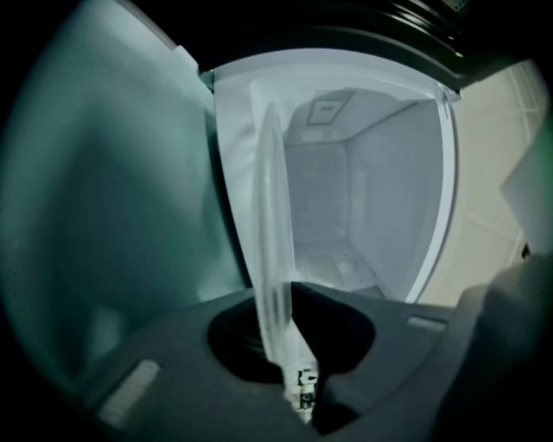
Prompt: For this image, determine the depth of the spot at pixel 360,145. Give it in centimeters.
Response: Approximately 23.3 centimetres.

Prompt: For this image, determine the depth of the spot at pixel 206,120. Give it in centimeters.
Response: Approximately 9.2 centimetres.

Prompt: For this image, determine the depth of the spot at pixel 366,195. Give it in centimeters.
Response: Approximately 25.0 centimetres.

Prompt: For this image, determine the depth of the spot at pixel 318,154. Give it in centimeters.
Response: Approximately 31.9 centimetres.

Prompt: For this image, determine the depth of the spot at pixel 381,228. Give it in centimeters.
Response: Approximately 20.6 centimetres.

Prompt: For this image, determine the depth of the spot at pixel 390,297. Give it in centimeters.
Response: Approximately 15.8 centimetres.

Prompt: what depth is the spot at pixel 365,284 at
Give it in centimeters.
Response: Approximately 20.7 centimetres.

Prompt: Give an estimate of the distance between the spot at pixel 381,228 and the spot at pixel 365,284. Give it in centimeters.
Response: Approximately 11.0 centimetres.

